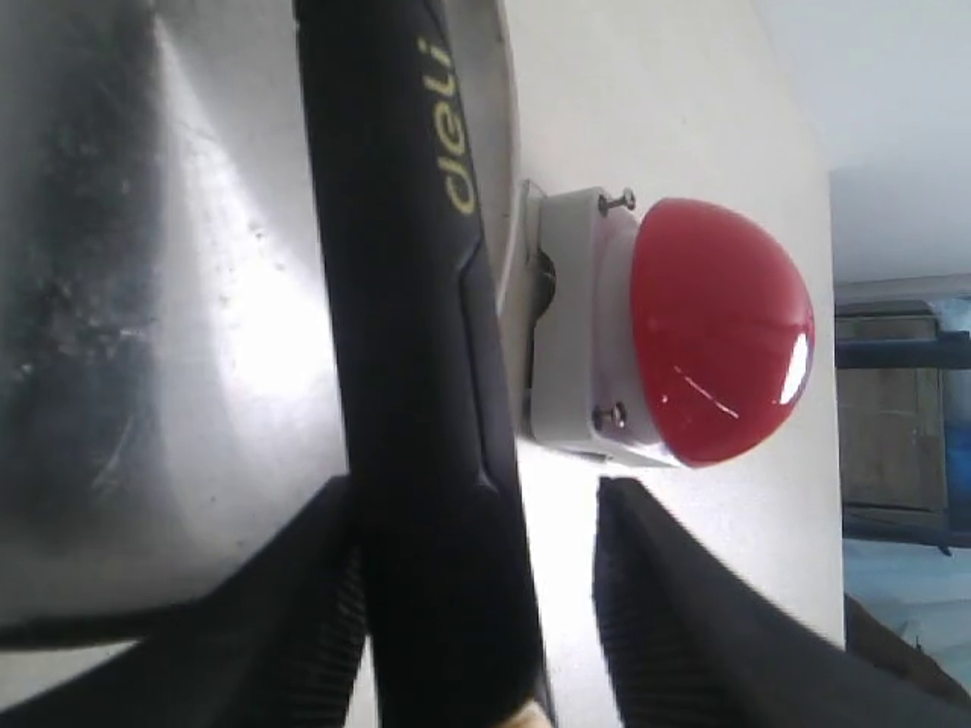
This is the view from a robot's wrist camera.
**Is the red button on the gripper's line, within 5cm? (Y/N)**
N.

**Quick one: fingertip distance to the black handle seen at (452, 621), in centimetres?**
Approx. 2.9cm.

**How far does the TCP still need to travel forward to reach the level of the red button, in centimetres?**
Approx. 11.0cm.

